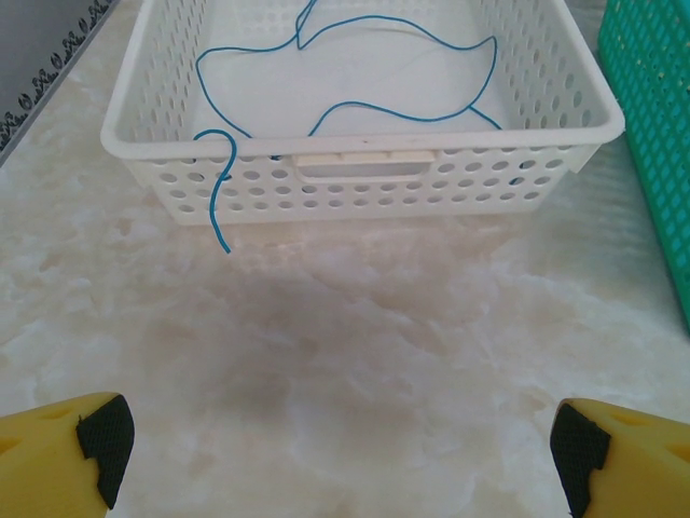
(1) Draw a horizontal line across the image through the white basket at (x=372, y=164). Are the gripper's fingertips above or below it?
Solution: The gripper's fingertips appear below the white basket at (x=372, y=164) in the image.
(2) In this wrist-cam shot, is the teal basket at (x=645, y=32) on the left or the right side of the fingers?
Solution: The teal basket at (x=645, y=32)? right.
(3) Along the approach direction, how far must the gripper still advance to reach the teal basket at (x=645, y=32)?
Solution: It's 23.7 cm.
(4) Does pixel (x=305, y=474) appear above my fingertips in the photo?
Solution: No.
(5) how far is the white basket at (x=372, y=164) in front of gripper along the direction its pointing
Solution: That'd be 14.8 cm.
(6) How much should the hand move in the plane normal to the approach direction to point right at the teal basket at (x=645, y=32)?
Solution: Aligning the claw with the teal basket at (x=645, y=32) in the tool frame takes 19.3 cm to the right and 8.6 cm up.
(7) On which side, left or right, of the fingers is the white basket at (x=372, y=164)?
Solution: That's right.
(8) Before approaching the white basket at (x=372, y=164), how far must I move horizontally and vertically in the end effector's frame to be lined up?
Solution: Shift 1.6 cm to the right and 2.2 cm up.
